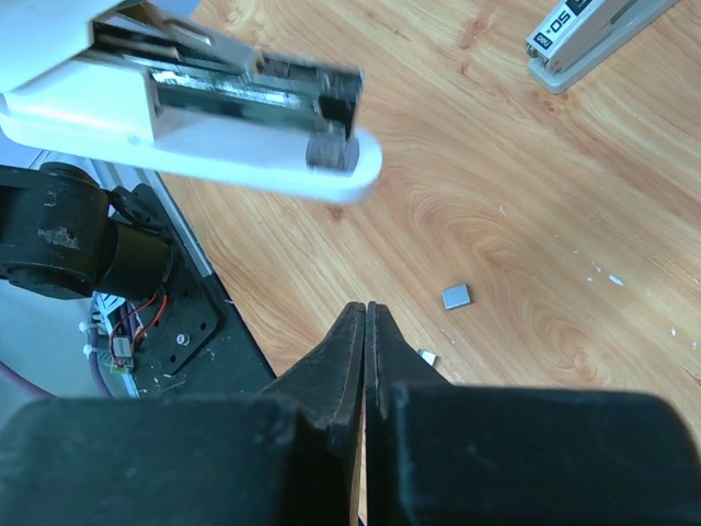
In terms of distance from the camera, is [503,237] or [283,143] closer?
[283,143]

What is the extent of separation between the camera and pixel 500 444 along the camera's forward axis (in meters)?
0.032

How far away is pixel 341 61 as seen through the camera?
405 millimetres

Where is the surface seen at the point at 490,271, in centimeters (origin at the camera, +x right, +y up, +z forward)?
(8.9, -0.5, 29.5)

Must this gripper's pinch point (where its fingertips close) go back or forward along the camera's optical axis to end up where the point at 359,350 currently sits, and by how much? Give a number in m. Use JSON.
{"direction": "back", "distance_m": 0.047}

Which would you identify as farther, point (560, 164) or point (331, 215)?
point (331, 215)

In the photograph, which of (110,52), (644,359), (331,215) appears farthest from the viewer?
(331,215)

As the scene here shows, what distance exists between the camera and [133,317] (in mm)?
440

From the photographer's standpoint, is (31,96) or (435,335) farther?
(435,335)

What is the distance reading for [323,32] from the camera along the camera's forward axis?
425mm

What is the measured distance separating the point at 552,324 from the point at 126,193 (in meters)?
0.402

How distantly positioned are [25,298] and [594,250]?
589 mm

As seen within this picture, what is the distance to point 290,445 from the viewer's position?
3.8 centimetres

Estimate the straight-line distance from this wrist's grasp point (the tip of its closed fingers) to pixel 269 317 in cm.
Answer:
23.1

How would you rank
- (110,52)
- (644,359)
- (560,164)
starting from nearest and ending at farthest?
(110,52), (644,359), (560,164)

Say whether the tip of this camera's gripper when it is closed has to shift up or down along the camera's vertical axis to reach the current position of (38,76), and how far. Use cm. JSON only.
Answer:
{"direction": "up", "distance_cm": 6.3}

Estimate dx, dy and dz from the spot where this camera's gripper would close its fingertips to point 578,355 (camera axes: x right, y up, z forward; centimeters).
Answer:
(12.9, -3.5, 10.9)

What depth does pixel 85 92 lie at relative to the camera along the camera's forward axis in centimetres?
12.0

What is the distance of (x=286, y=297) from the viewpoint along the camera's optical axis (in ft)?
1.210

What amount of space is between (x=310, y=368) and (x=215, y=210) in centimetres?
36.7

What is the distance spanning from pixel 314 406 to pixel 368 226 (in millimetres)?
281

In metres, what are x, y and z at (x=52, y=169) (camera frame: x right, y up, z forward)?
(-0.212, 0.067, 0.338)

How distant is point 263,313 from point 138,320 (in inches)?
5.45

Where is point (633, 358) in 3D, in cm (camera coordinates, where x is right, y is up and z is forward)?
(15.1, -5.1, 24.5)

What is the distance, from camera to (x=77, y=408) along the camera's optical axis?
0.035 metres

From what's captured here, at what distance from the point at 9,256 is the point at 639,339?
383mm

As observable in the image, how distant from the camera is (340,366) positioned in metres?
0.093
